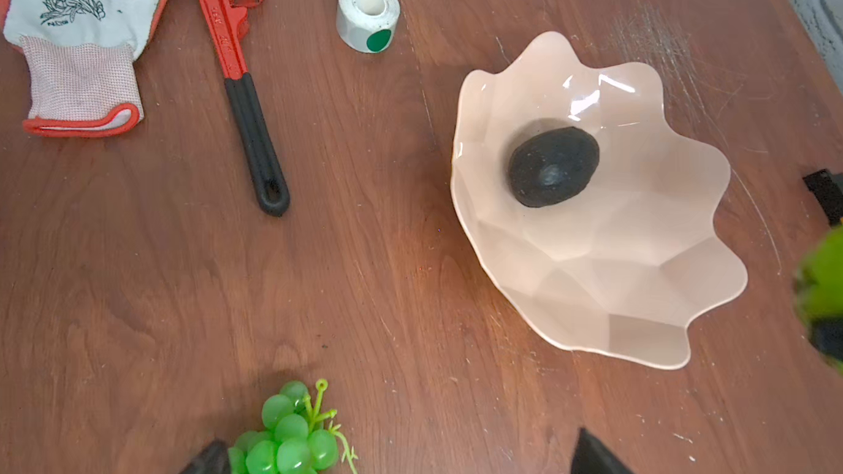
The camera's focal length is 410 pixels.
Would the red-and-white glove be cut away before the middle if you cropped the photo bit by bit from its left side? yes
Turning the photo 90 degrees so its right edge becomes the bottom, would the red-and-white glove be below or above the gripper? above
